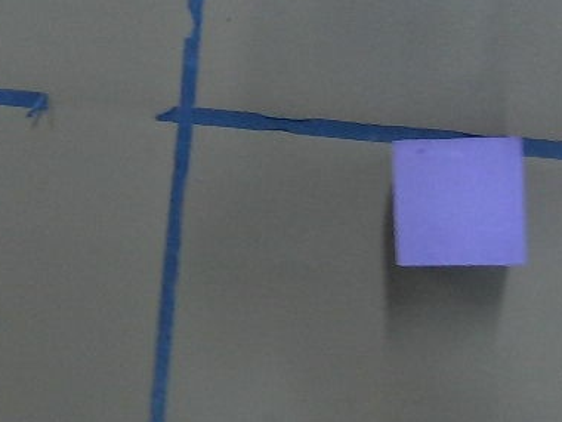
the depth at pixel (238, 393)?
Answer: I'd say 15.9 inches.
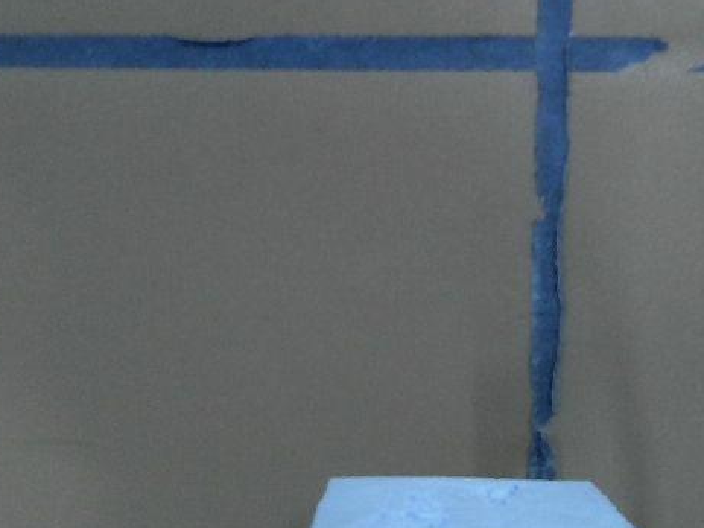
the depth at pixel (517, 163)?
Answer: I'd say 8.0 inches.
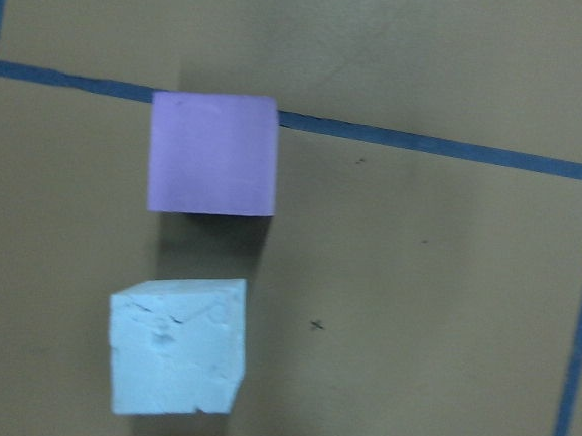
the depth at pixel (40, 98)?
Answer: I'd say 11.5 inches.
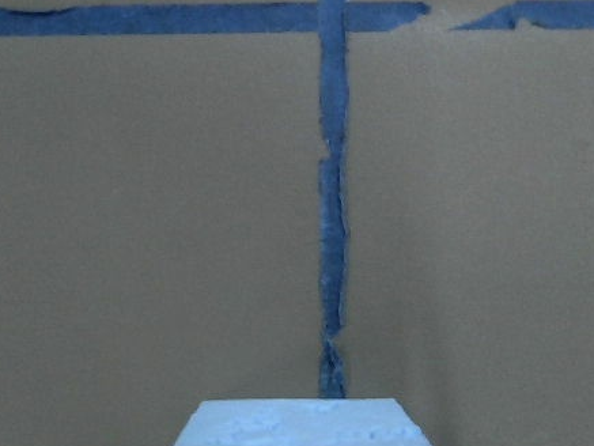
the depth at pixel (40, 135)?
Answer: I'd say 8.2 inches.
